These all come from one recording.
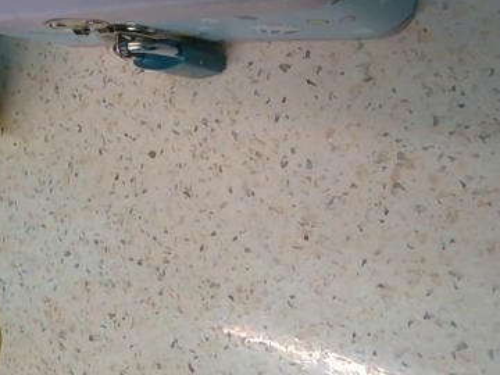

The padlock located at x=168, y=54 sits 11 cm from the gripper's fingertips.
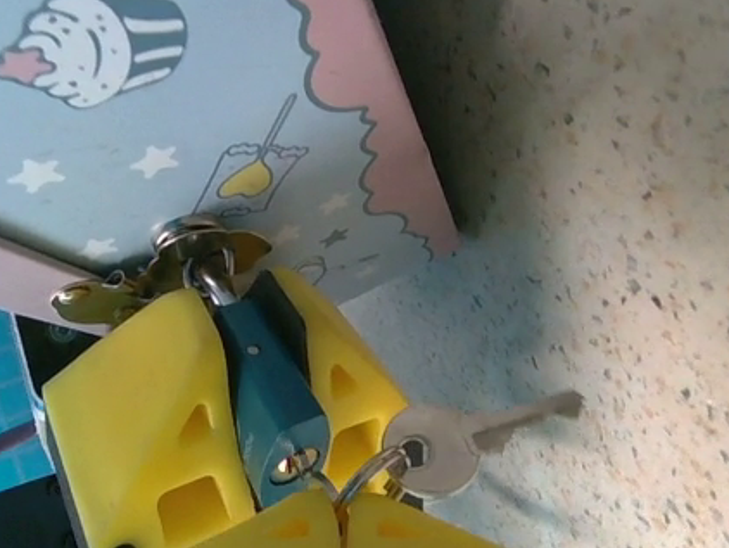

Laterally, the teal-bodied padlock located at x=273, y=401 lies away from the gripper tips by 1 cm to the left.
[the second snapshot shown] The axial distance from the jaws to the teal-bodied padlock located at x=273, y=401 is 1 cm.
